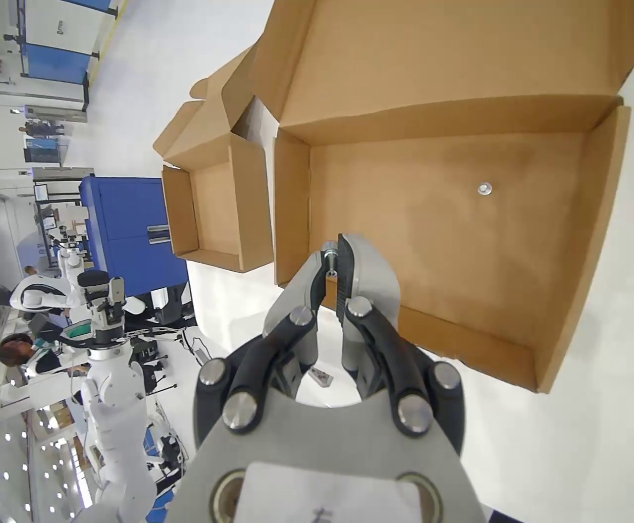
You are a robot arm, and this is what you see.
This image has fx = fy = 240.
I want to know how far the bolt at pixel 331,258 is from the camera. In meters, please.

0.12 meters

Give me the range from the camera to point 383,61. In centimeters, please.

23 centimeters

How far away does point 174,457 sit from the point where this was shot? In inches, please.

138 inches

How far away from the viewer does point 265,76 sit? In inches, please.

11 inches

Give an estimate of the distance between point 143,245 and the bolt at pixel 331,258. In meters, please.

1.33 meters

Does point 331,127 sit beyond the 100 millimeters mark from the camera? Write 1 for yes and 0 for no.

1

